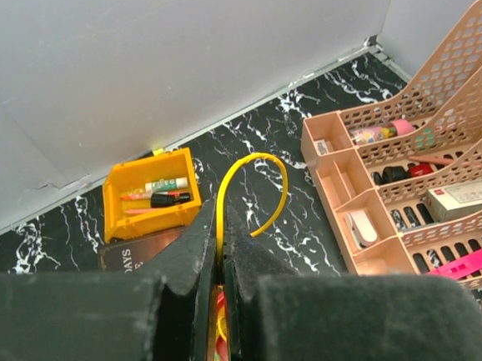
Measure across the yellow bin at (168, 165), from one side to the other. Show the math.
Actual span ~ 13.1 cm
Edge pixels: (139, 159), (155, 231)
Span in the image = sqrt((155 - 139)**2 + (231 - 159)**2) = 74 px
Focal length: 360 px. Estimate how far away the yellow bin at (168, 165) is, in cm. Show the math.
Depth = focal length * actual span / span in the image = 360 * 13.1 / 74 = 63.7 cm
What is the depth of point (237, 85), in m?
0.753
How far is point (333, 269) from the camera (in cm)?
58.3
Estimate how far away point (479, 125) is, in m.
0.633
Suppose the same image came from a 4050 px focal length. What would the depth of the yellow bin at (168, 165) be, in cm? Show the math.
Depth = focal length * actual span / span in the image = 4050 * 13.1 / 74 = 717.0 cm
